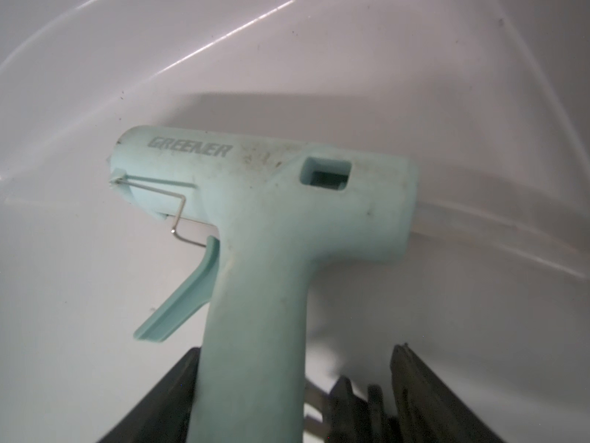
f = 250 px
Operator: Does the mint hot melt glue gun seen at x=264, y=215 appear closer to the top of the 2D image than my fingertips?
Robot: yes
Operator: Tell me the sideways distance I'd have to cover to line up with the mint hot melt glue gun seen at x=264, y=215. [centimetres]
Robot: 1.2 to the left
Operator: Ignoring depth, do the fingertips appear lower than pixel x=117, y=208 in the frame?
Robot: yes
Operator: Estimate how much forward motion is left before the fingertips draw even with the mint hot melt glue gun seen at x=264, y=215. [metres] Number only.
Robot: 0.014
